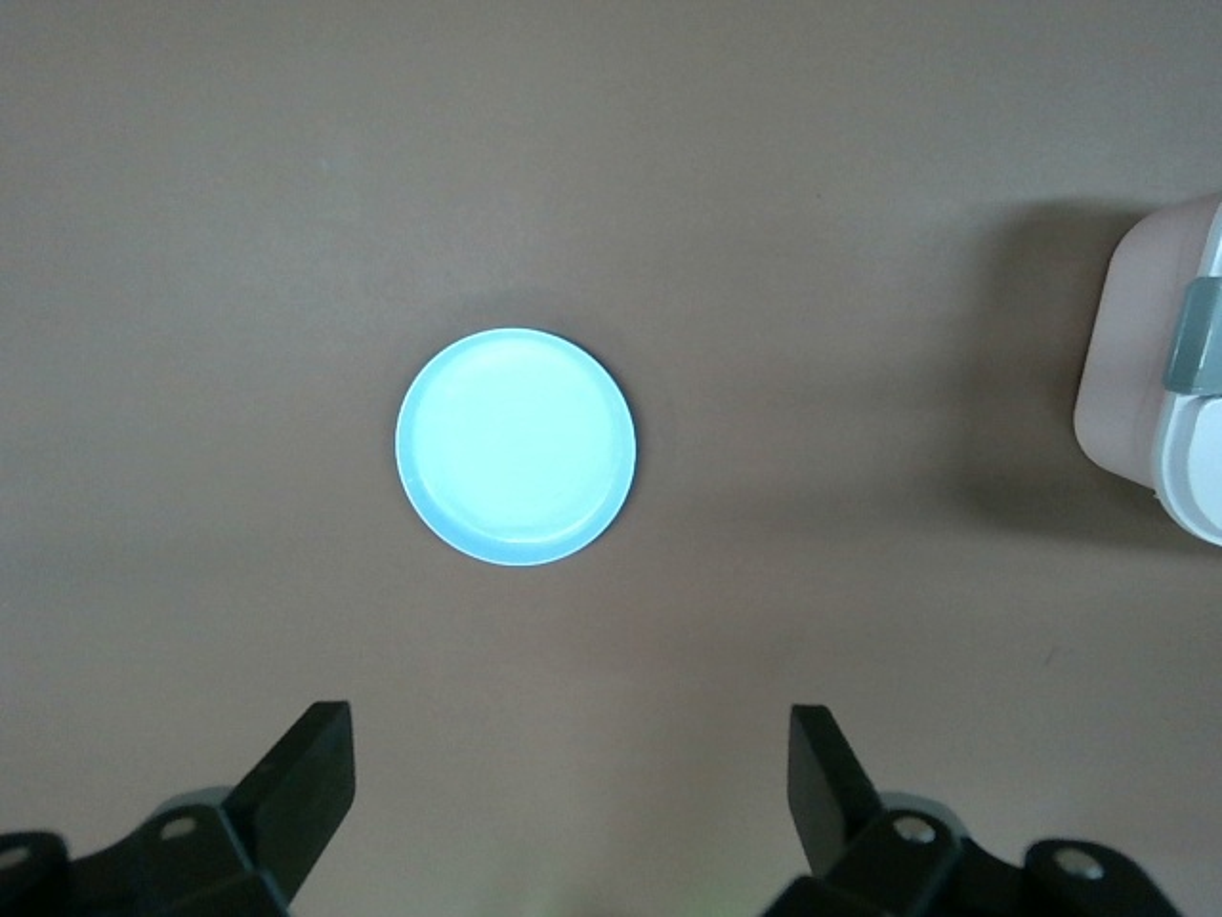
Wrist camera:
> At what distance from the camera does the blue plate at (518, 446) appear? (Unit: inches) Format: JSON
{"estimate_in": 23.1}
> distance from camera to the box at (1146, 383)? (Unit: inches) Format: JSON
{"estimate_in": 18.4}
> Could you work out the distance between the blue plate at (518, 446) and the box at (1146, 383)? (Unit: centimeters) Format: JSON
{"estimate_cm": 43.4}
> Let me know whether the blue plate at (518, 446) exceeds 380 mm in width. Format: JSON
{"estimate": false}
